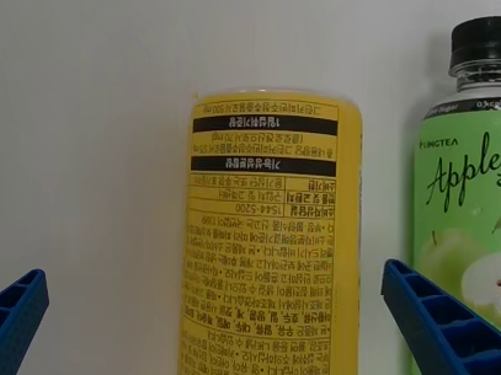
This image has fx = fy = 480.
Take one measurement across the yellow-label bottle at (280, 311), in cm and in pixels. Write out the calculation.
Actual size ≈ 5.8 cm
Endpoints: (182, 309), (358, 314)
Size in pixels = √((358 − 182)² + (314 − 309)²) = 176 px
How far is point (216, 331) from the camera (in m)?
0.150
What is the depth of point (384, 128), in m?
0.242
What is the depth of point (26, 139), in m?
0.184
